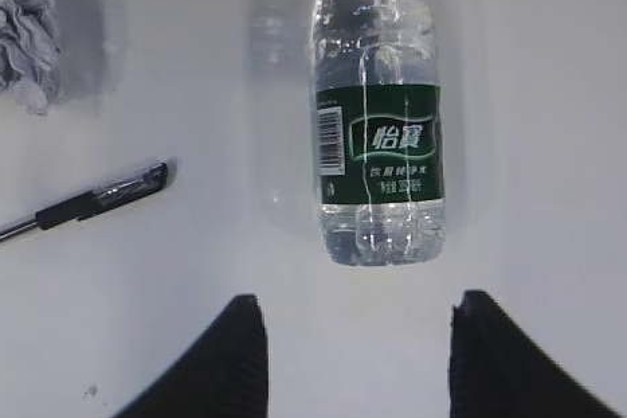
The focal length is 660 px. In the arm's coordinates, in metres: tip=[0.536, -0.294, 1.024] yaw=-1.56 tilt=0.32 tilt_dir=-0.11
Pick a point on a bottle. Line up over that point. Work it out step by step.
Bottle: pixel (376, 43)
Going straight down, the gripper lands at: (334, 184)
Offset right in the picture ≈ 0.020 m
Offset up in the picture ≈ 0.064 m
Picture right, in the arm's axes = (cos(yaw), sin(yaw)) = (cos(-1.56), sin(-1.56)) = (0.011, -1.000)
Picture up, in the arm's axes = (-sin(yaw), cos(yaw)) = (1.000, 0.011)
Move = offset right × picture right + offset up × picture up = 0.020 × (0.011, -1.000) + 0.064 × (1.000, 0.011) = (0.064, -0.019) m
Target = tip + move = (0.536, -0.294) + (0.064, -0.019) = (0.600, -0.313) m
Length of the move = √(0.064² + (-0.019)²) = 0.067 m
Lined up to begin with (within 0.02 m)? 0.067 ≥ 0.02, so no
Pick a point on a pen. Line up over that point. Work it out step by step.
Pen: pixel (125, 191)
Going straight down, the gripper lands at: (334, 184)
Offset right in the picture ≈ -0.105 m
Offset up in the picture ≈ -0.008 m
Picture right, in the arm's axes = (cos(yaw), sin(yaw)) = (cos(-1.56), sin(-1.56)) = (0.011, -1.000)
Picture up, in the arm's axes = (-sin(yaw), cos(yaw)) = (1.000, 0.011)
Move = offset right × picture right + offset up × picture up = -0.105 × (0.011, -1.000) + (-0.008) × (1.000, 0.011) = (-0.009, 0.105) m
Target = tip + move = (0.536, -0.294) + (-0.009, 0.105) = (0.527, -0.189) m
Length of the move = √((-0.009)² + 0.105²) = 0.105 m
Lined up to begin with (within 0.02 m)? 0.105 ≥ 0.02, so no
